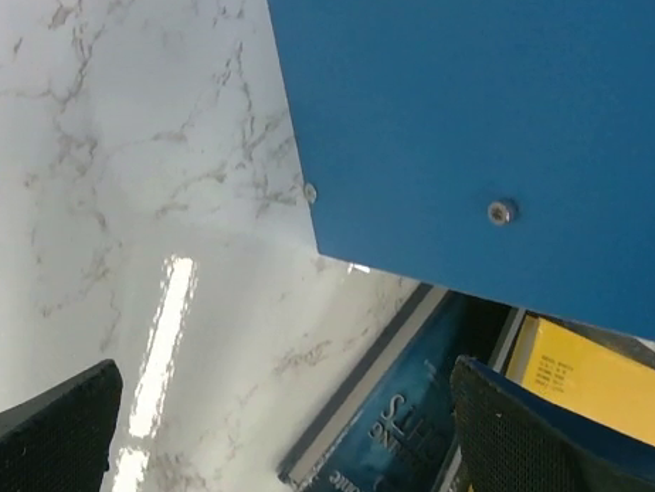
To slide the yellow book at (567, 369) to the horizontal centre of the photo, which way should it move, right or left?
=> left
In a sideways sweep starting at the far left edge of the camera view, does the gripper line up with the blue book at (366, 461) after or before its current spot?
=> after
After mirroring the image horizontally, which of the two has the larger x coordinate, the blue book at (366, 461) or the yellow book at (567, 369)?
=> the blue book
